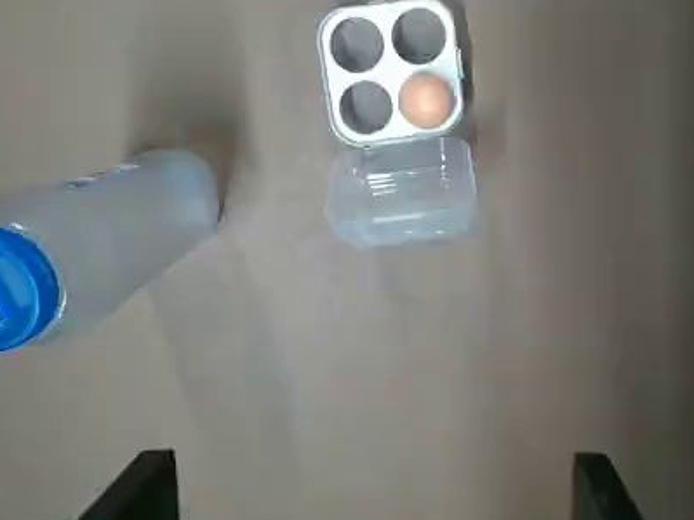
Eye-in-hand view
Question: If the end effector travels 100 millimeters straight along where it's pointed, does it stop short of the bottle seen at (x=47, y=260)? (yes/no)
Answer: Yes

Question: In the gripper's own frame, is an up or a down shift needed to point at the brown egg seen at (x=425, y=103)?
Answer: Up

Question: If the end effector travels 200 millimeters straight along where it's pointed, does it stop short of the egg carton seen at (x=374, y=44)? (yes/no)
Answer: Yes

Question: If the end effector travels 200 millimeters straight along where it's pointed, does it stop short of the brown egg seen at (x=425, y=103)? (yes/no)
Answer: Yes

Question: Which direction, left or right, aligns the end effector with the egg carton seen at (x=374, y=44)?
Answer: left

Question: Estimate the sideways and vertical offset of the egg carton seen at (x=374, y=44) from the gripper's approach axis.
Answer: Left by 29 millimeters; up by 156 millimeters

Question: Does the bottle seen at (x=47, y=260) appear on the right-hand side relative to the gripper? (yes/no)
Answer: No

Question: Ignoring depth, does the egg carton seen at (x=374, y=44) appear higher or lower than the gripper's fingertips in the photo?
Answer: Higher

